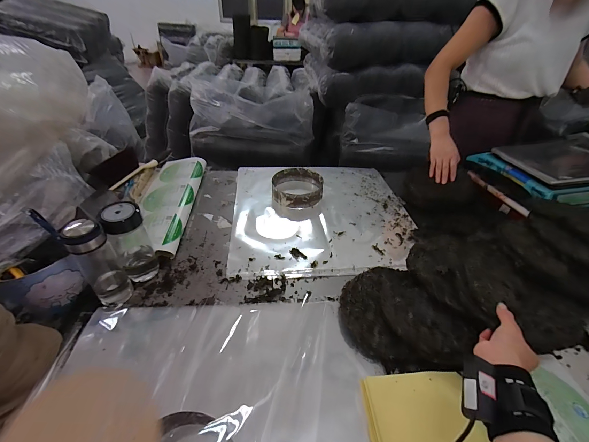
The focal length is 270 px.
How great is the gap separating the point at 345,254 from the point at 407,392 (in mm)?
344

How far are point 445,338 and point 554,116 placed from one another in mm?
1335

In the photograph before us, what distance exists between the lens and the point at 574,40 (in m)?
0.83

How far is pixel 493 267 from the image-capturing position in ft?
1.79

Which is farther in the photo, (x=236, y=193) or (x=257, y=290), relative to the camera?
(x=236, y=193)

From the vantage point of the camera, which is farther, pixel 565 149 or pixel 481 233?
pixel 565 149

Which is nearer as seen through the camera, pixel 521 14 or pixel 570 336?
pixel 570 336

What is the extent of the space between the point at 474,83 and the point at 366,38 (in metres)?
0.61

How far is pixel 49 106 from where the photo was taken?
0.76 m

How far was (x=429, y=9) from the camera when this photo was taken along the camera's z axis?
1367 mm

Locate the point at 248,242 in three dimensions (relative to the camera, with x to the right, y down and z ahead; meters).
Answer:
(-0.125, 0.060, 0.744)

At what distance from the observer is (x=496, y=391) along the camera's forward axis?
0.34 m

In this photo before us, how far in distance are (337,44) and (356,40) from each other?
0.09 m

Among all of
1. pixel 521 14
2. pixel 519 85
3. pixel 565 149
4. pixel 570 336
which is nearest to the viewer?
pixel 570 336

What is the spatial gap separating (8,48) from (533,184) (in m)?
1.47

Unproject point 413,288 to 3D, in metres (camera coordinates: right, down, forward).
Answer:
(0.254, 0.143, 0.582)

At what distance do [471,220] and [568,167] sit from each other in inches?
25.86

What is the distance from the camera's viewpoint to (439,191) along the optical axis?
870mm

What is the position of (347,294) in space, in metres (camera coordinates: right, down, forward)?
(0.114, 0.160, 0.594)

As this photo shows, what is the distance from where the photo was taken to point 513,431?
12.46 inches

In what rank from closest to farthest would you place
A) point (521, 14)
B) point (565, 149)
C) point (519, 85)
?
point (521, 14)
point (519, 85)
point (565, 149)

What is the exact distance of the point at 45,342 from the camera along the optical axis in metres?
0.48

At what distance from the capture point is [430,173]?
898mm
